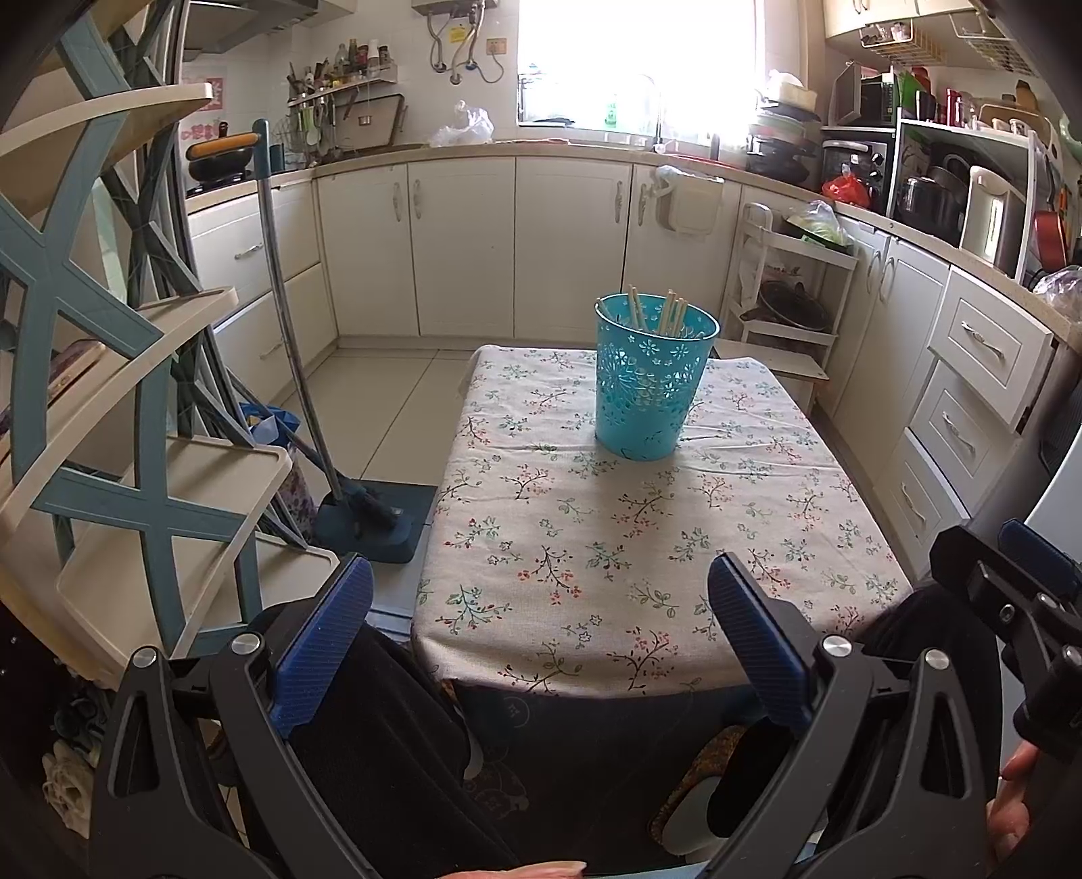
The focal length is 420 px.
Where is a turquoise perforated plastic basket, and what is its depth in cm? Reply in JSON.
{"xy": [648, 376], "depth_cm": 39.7}
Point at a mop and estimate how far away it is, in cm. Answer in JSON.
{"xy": [377, 520], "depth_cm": 82.6}
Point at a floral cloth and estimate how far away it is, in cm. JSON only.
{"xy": [569, 556], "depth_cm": 36.0}
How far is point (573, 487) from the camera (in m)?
0.433
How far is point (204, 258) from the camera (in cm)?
75.8
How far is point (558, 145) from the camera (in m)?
1.072
